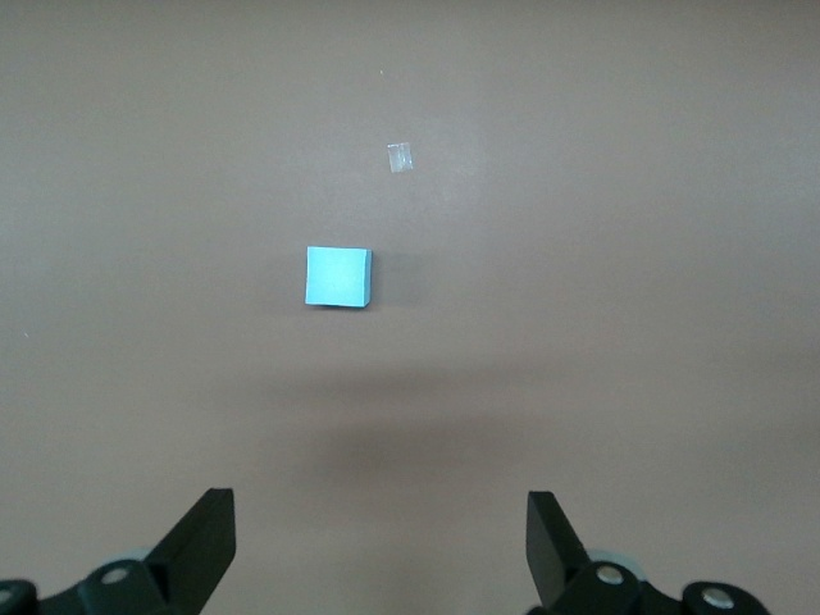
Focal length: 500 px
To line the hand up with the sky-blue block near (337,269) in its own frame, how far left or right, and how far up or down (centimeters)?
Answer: 7.1 cm left, 7.6 cm up
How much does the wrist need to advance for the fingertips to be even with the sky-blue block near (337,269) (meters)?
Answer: Approx. 0.368 m
